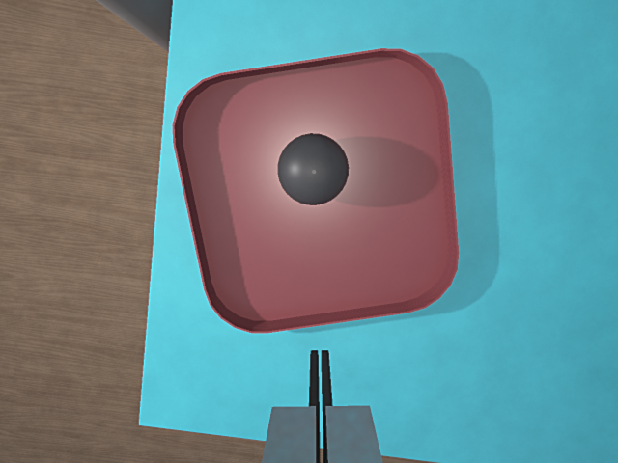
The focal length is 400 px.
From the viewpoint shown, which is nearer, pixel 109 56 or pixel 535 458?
pixel 535 458

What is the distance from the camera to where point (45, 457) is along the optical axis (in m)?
1.55

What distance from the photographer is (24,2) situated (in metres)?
1.23

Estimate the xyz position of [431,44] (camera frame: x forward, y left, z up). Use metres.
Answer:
(0.417, -0.126, 0.193)

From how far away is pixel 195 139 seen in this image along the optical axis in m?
0.43

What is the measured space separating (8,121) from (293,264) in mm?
1330

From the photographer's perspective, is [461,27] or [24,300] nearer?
[461,27]

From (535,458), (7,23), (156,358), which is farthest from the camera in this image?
(7,23)

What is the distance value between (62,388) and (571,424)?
162.2 cm

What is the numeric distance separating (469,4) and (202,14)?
0.891ft

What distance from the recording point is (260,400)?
496mm

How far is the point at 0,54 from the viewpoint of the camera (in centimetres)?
126.0

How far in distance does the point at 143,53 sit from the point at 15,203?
2.171 ft

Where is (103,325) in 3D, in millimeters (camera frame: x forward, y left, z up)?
(1446, 736, -338)

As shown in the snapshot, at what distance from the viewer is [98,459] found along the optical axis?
1.56 meters

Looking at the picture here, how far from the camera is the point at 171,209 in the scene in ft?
1.47

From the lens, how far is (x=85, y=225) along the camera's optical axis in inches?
54.00
